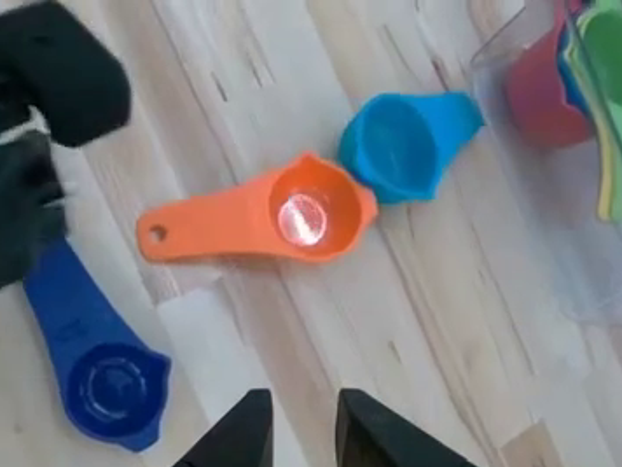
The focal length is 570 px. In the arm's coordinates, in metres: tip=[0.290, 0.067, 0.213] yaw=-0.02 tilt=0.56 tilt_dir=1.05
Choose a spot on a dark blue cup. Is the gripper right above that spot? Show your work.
Dark blue cup: pixel (112, 385)
Spot straight below the gripper: (160, 392)
Gap right in the image ≈ -0.025 m
Gap up in the image ≈ 0.003 m
Image right, in the arm's axes = (cos(yaw), sin(yaw)) = (cos(-0.02), sin(-0.02)) = (1.000, -0.020)
Image up, in the arm's axes = (-sin(yaw), cos(yaw)) = (0.020, 1.000)
Move = gap right · image right + gap up · image up = -0.025 · (1.000, -0.020) + 0.003 · (0.020, 1.000) = (-0.025, 0.004) m
Target = tip + move = (0.290, 0.067) + (-0.025, 0.004) = (0.265, 0.071) m
Distance to move = √((-0.025)² + 0.004²) = 0.025 m
Lined up (within 0.02 m)? 0.025 ≥ 0.02, so no
